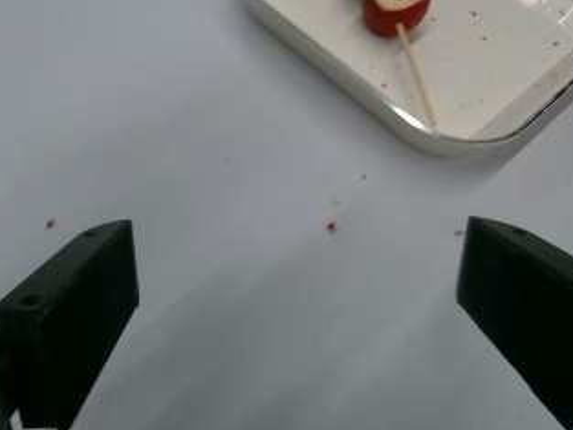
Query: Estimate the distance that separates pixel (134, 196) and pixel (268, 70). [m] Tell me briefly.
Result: The Euclidean distance from pixel (134, 196) to pixel (268, 70) measures 0.08 metres.
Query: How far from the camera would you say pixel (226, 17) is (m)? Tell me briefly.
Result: Relative to the camera, pixel (226, 17) sits at a depth of 0.19 metres.
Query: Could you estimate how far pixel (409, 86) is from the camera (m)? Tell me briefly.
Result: From the viewpoint of this photo, pixel (409, 86) is 0.18 metres away.
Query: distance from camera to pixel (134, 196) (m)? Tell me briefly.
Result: From the lens, pixel (134, 196) is about 0.14 metres away.
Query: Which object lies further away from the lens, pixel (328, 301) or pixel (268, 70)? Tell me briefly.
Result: Measured from the camera, the farther of pixel (328, 301) and pixel (268, 70) is pixel (268, 70).
